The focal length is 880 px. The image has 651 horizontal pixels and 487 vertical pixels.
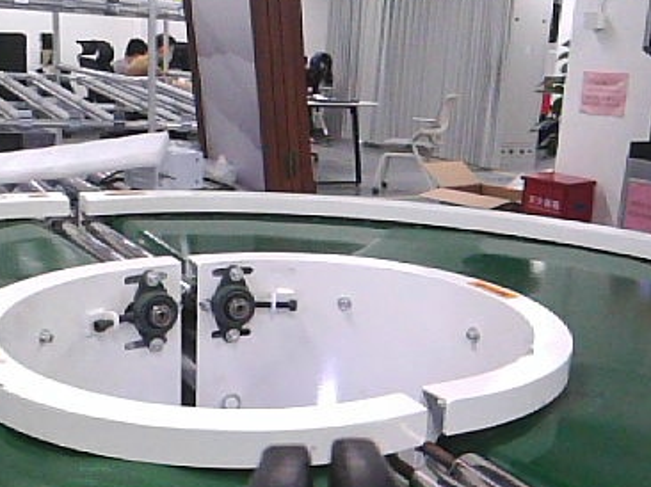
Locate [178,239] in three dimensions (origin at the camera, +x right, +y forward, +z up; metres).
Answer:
(-0.250, 1.501, 0.008)

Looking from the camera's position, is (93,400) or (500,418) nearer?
(93,400)

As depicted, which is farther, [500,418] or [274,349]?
[274,349]

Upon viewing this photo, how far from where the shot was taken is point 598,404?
0.85 metres

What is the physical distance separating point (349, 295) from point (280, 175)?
1015 mm

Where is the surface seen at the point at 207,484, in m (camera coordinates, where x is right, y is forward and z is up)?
(-0.087, 0.642, -0.178)

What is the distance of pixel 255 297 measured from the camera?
119.7 cm

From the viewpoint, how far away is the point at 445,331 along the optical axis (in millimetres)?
1130

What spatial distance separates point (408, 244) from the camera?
155.6cm

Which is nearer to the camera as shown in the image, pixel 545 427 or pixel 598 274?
pixel 545 427

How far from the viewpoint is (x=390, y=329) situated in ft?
3.87

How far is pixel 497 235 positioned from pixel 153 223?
2.106ft

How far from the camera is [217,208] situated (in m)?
1.73

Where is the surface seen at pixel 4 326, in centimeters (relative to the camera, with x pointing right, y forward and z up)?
(-32.4, 88.5, -8.4)

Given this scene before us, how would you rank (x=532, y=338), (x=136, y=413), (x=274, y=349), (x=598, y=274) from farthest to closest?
1. (x=598, y=274)
2. (x=274, y=349)
3. (x=532, y=338)
4. (x=136, y=413)

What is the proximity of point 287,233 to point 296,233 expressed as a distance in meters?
0.02

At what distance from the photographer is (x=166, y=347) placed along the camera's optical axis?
3.759 feet

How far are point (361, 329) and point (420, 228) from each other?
546mm

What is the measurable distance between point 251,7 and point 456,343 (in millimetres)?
1218

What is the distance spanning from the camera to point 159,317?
3.654 ft

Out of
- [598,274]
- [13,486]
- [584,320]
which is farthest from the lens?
[598,274]

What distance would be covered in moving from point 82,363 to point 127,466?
0.41 metres

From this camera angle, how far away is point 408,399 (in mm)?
722
